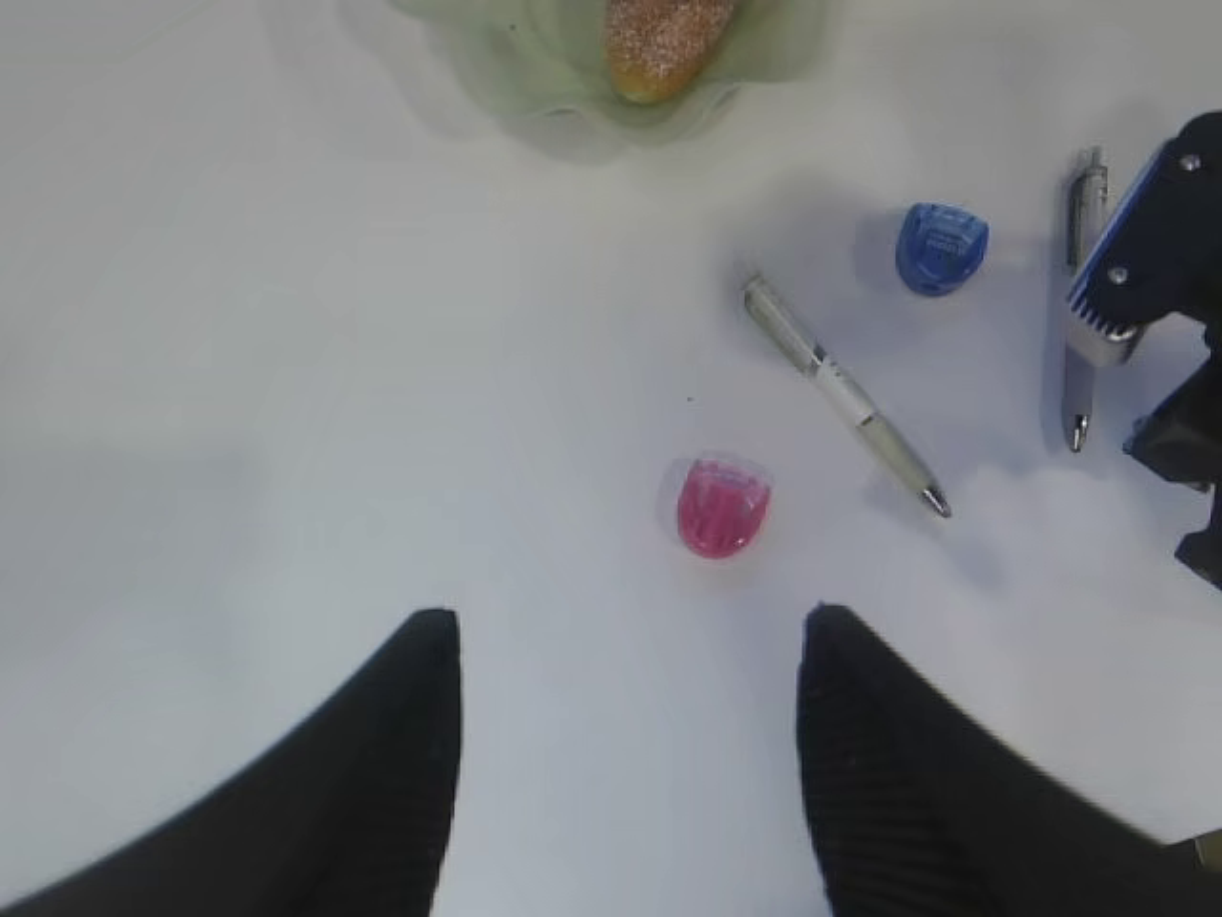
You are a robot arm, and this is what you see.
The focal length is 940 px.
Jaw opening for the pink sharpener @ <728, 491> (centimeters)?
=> 3.7 cm
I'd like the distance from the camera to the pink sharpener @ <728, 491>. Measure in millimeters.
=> 410 mm
